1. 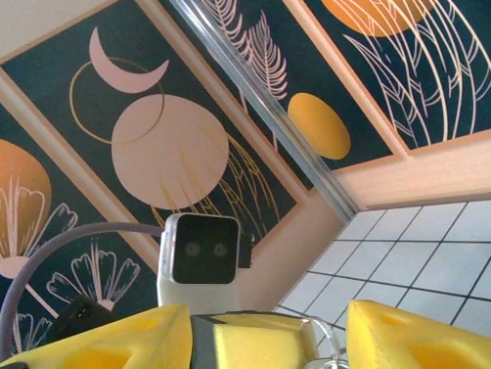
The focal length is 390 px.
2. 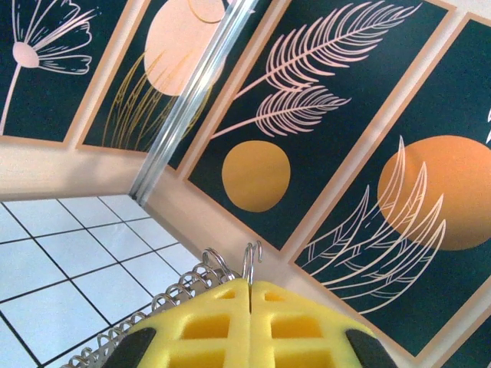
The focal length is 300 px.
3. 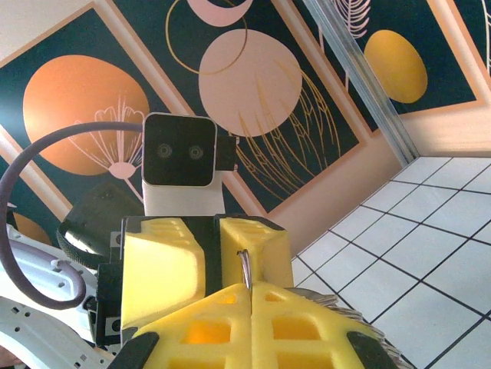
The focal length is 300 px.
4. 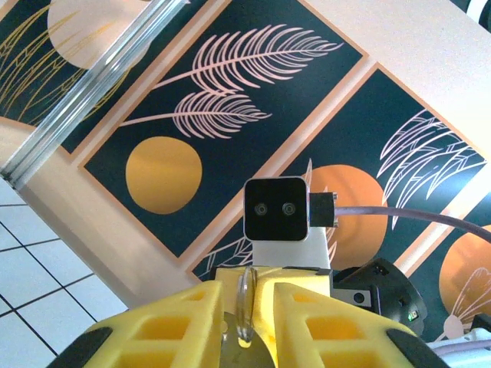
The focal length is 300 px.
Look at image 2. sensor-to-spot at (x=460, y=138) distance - 588mm.
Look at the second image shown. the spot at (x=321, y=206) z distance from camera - 690mm.
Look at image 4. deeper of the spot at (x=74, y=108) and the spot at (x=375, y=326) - The spot at (x=74, y=108).
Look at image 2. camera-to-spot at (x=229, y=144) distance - 771mm.
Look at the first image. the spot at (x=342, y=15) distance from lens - 622mm.
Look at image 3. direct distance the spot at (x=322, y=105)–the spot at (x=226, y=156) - 640mm.
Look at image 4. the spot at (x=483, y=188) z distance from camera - 638mm.
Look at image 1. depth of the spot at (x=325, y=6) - 635mm.
